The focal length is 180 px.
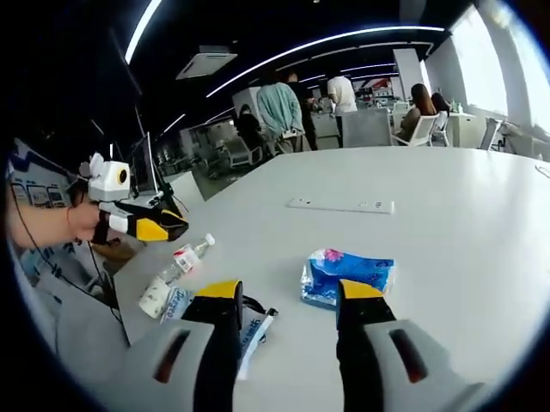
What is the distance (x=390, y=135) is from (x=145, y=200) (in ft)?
5.59

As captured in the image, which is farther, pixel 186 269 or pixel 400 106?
pixel 400 106

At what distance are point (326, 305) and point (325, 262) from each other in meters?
0.08

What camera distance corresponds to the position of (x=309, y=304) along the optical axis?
242mm

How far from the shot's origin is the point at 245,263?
36.2 cm

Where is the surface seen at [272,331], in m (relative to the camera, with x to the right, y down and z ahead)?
(-0.018, 0.190, 0.212)

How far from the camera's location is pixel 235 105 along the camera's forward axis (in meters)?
5.09

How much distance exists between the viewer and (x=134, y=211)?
230 millimetres

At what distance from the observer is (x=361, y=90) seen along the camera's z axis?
4.52m

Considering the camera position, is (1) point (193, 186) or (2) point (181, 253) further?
(1) point (193, 186)

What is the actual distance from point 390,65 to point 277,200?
6061 millimetres

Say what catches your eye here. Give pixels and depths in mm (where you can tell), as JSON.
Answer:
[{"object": "bottle", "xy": [176, 266], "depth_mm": 345}, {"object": "tissue pack", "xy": [348, 276]}]

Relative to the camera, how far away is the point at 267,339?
20.1 cm

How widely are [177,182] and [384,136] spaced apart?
214.6cm

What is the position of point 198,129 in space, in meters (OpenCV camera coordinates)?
(-2.663, -2.199, 4.790)

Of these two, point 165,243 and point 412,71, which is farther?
point 412,71

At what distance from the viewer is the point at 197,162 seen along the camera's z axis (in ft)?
14.98

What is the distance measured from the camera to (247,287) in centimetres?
30.3
